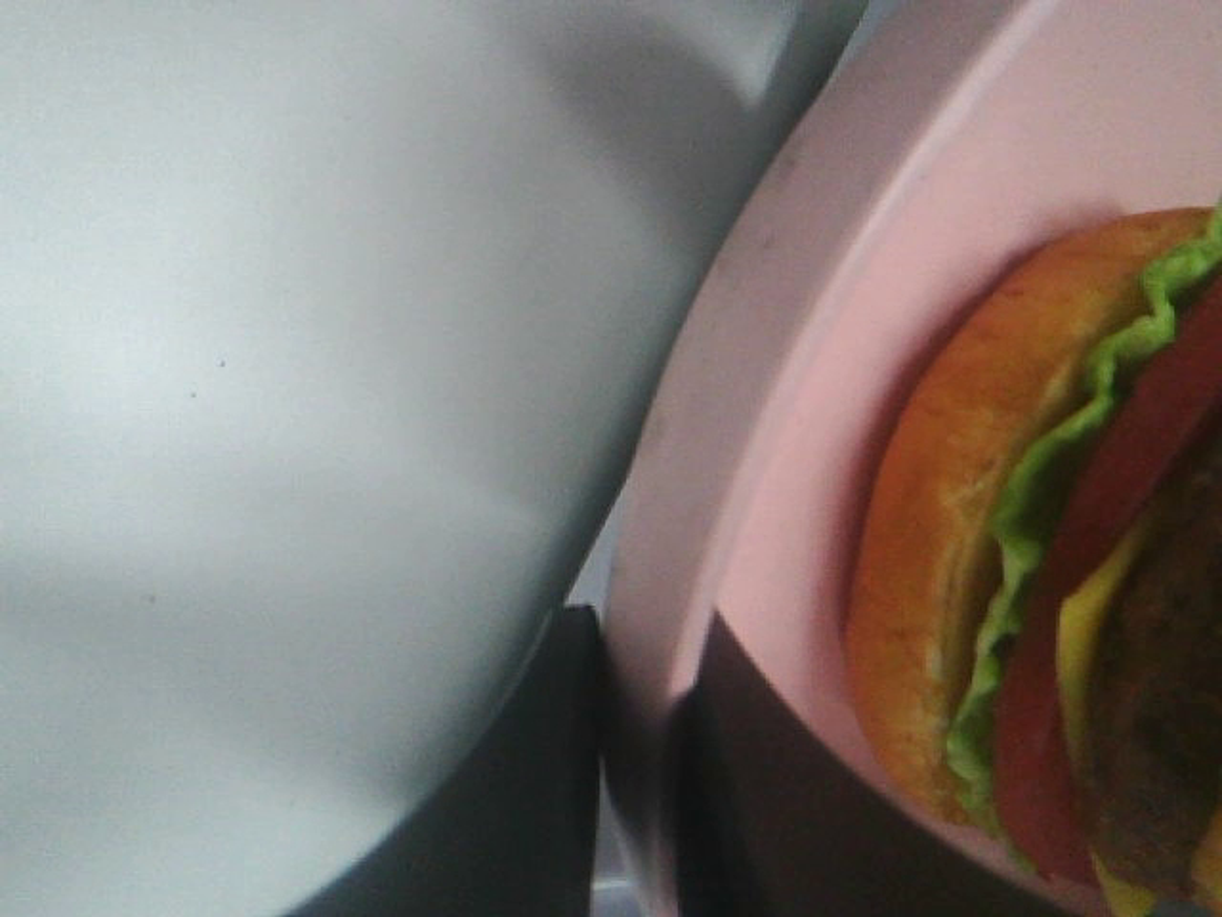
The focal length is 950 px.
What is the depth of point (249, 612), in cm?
20.1
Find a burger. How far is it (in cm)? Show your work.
Location: (1033, 629)
Edge pixels: (1033, 255), (1033, 870)
Apparent span = 870 - 255 = 615 px
Physical span ≈ 8.5 cm
Distance = focal length × physical span / apparent span = 950 × 8.5 / 615 = 13.1 cm
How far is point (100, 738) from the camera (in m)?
0.185
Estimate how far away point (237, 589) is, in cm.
19.8
